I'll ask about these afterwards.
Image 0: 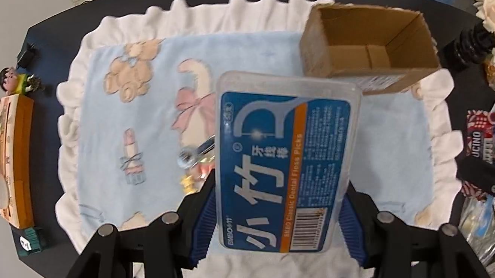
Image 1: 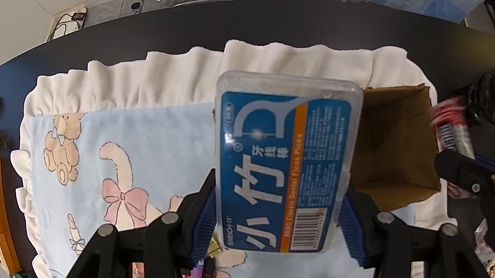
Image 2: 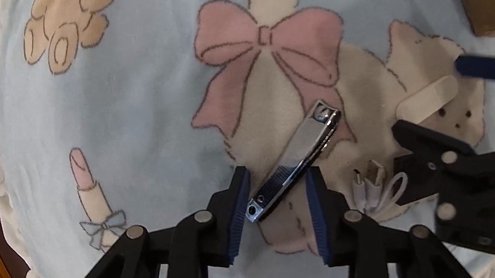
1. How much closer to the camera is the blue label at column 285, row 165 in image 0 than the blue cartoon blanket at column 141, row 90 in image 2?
1.2 inches
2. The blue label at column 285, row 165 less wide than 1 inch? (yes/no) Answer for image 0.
no
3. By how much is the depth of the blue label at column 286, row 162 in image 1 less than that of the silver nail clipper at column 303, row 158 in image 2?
1.5 inches
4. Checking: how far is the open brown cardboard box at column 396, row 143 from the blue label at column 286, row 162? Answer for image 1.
8.6 inches
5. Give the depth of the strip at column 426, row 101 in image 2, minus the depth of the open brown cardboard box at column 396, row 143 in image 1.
-4.6 inches
